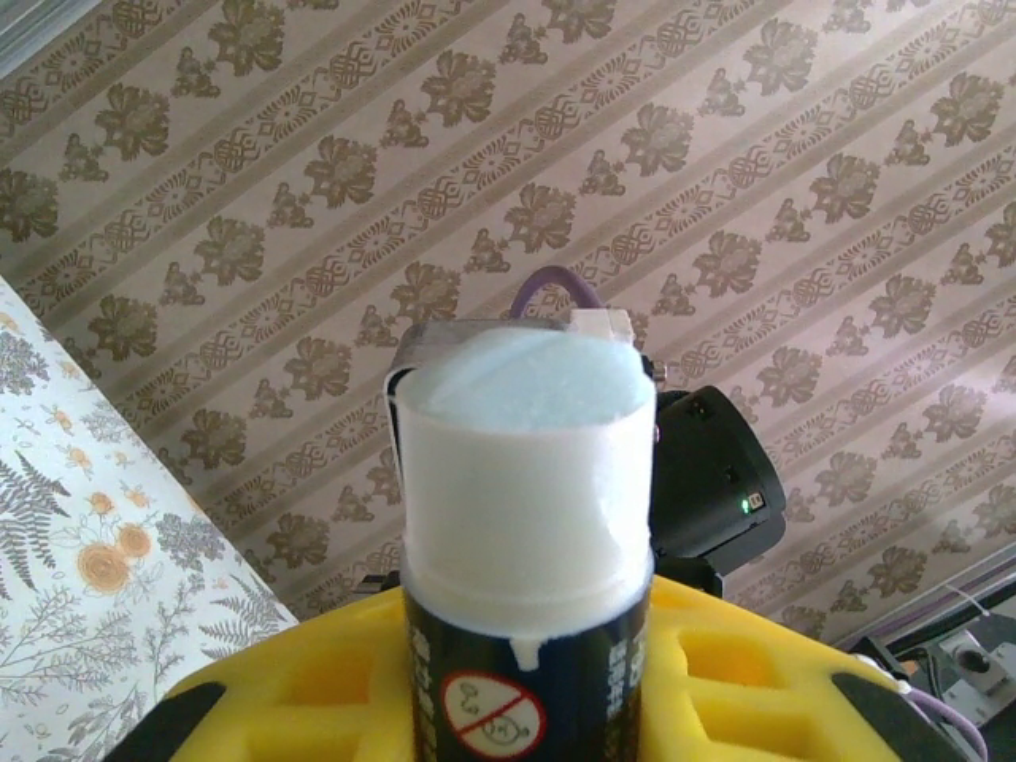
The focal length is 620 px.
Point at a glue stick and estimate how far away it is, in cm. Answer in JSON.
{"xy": [527, 429], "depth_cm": 4.6}
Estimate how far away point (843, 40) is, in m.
0.579
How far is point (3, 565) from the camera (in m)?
0.394
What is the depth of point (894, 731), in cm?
5.4
